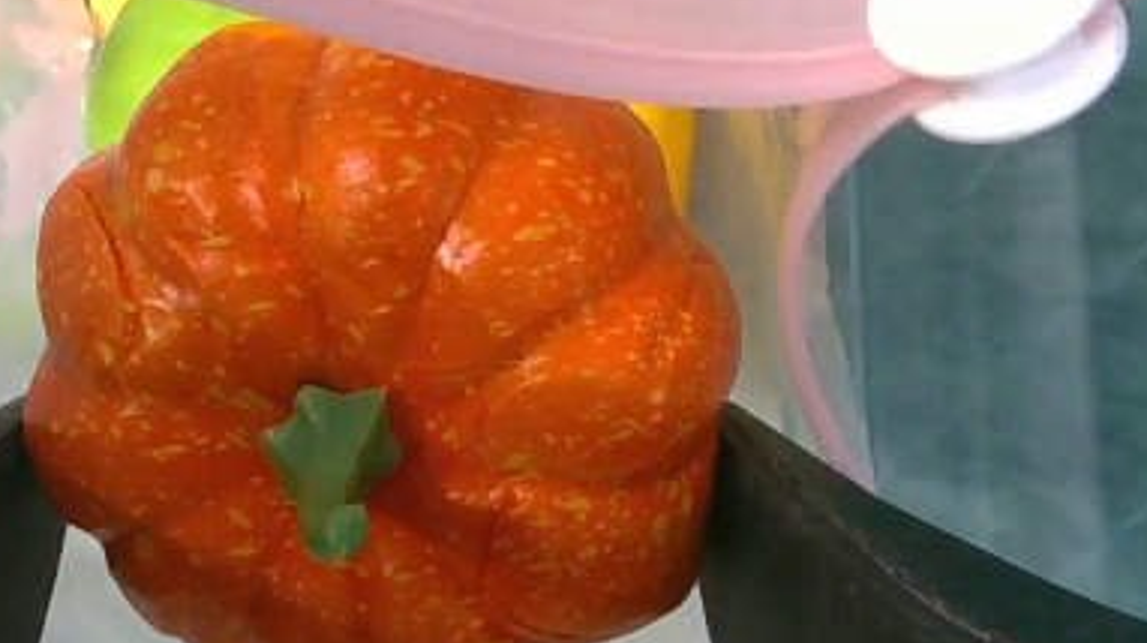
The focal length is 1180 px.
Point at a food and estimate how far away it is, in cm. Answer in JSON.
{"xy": [328, 226], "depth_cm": 10.8}
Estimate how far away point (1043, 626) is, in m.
0.078
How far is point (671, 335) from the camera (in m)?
0.113
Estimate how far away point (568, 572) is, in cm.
11.4
